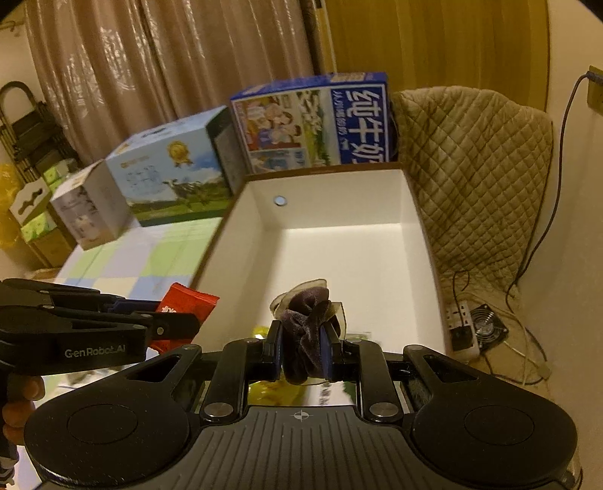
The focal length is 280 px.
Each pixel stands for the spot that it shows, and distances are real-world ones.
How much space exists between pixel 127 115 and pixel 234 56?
0.709 meters

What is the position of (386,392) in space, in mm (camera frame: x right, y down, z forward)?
(21, 33, 63)

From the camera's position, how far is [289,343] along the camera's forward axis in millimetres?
126

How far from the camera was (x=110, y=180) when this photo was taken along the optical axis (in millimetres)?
591

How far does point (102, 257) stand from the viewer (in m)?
0.568

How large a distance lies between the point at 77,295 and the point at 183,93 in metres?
1.410

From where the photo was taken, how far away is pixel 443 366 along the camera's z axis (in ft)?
0.242

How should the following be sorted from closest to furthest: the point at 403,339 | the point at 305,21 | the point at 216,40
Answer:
the point at 403,339
the point at 305,21
the point at 216,40

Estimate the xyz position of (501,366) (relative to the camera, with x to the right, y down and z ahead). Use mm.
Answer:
(485, 259, 520)

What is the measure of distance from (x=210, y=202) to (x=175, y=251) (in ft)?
0.401

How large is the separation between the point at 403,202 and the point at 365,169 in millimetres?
78

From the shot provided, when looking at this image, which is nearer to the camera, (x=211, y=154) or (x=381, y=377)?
(x=381, y=377)

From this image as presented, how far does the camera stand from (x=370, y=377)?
0.070 m

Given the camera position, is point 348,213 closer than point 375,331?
No

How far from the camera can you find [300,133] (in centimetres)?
46.8

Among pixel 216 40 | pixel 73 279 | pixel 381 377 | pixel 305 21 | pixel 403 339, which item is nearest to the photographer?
pixel 381 377

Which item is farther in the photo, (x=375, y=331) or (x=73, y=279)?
(x=73, y=279)

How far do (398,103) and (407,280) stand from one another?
1.031ft

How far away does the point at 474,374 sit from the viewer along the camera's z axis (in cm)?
6.3

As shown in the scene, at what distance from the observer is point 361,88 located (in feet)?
1.244

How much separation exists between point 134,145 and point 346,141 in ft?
1.419

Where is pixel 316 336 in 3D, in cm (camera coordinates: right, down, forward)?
(0.7, 3.4, 12.4)

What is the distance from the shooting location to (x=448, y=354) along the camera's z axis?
17.8 centimetres
